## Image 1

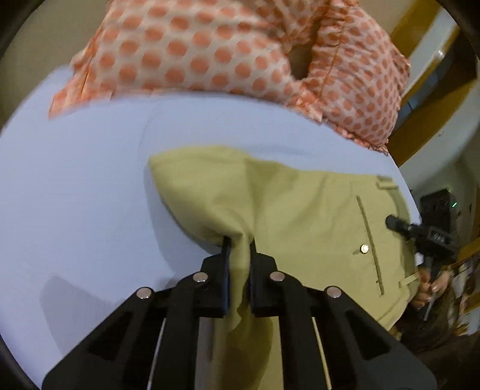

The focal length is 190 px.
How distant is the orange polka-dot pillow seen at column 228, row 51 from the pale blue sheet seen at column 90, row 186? 0.266 metres
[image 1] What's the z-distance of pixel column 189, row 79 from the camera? 0.230 metres
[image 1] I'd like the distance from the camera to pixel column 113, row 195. 0.137 metres
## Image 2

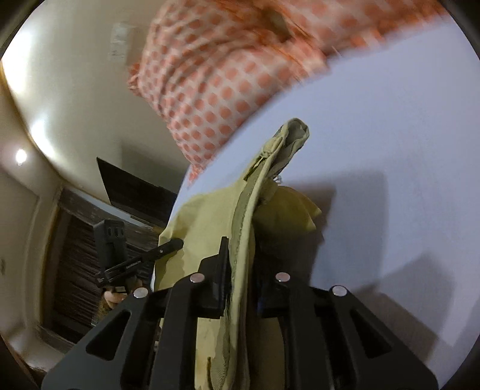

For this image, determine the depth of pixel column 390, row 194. 0.089 metres
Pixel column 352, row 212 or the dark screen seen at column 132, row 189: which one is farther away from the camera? the dark screen seen at column 132, row 189
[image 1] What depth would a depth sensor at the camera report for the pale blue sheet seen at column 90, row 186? 0.130 metres
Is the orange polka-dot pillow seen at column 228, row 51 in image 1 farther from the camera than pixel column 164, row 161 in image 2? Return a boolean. false
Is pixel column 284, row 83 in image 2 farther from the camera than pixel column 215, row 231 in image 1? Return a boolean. true
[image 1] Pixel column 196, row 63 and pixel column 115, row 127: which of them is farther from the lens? pixel column 196, row 63
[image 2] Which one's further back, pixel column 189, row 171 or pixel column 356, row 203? pixel column 189, row 171
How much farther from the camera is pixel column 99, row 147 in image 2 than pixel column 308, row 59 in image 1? 0.604 metres
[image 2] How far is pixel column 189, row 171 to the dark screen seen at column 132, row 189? 0.589 metres
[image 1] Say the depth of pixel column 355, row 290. 0.142 metres
